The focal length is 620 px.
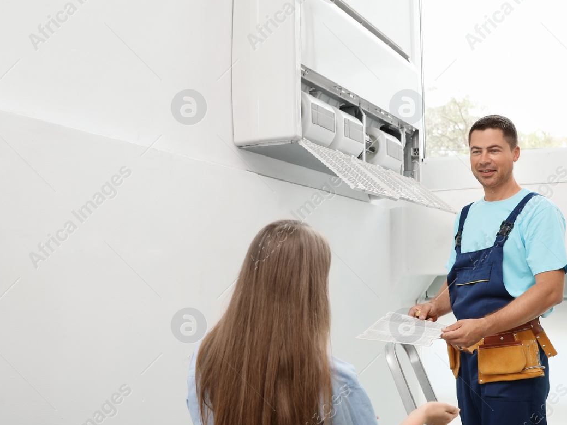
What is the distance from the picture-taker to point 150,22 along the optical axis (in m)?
1.63

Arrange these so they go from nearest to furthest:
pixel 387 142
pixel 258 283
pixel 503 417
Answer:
pixel 258 283, pixel 503 417, pixel 387 142

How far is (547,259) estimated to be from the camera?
1.70 meters

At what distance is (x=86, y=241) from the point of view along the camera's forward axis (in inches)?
53.7

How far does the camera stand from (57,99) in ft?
4.42

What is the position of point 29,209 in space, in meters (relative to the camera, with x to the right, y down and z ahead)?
(-0.50, -0.01, 1.23)

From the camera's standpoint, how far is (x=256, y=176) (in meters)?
2.04

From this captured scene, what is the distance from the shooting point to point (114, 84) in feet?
4.91

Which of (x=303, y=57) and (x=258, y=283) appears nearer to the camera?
(x=258, y=283)

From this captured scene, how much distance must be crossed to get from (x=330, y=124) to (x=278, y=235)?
1.11 m

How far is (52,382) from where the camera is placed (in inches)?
49.8

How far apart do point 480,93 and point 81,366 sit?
2.86m

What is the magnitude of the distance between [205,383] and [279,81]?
3.60ft

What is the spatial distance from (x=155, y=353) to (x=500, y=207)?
3.61 ft

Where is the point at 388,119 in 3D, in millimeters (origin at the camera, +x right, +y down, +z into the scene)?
(467, -415, 2750)

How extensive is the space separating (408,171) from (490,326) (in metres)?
1.48

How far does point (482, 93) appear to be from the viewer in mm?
3511

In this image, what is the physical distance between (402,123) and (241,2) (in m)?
1.16

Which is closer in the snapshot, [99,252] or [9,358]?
[9,358]

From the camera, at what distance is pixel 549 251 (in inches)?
67.3

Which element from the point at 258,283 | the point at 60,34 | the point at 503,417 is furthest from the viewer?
the point at 503,417

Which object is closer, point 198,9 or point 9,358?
point 9,358

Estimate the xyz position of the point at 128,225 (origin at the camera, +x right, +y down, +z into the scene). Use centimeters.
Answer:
(-37, 3, 148)
